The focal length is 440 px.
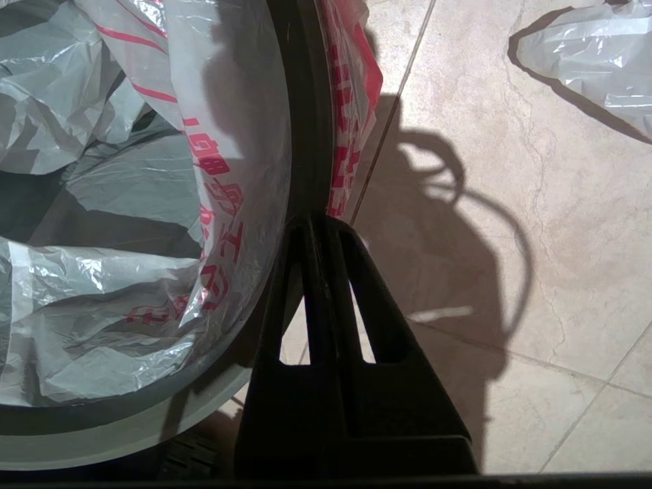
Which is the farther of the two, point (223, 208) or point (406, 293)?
point (406, 293)

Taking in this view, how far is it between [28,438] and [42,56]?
183 mm

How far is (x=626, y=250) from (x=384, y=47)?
10.94 inches

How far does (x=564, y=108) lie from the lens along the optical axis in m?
0.363

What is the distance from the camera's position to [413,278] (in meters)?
0.428

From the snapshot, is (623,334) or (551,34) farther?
(623,334)

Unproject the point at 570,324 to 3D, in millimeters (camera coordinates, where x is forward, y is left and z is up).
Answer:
(435, -232, -76)

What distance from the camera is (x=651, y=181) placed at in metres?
0.383

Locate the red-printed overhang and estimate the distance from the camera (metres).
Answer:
(351, 102), 0.133 metres

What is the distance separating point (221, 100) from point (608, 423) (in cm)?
52.7

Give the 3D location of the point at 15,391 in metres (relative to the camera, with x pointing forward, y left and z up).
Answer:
(0.165, 0.127, -0.060)

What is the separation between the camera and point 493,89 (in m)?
0.360

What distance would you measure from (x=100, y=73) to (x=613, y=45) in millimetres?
316

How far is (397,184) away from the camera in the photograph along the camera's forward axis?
1.293 feet

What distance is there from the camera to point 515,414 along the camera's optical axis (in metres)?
0.479

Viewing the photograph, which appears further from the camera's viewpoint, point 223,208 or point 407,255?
point 407,255

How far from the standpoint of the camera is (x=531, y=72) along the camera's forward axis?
0.354 meters

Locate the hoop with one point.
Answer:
[306,122]

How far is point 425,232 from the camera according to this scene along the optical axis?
0.410 m
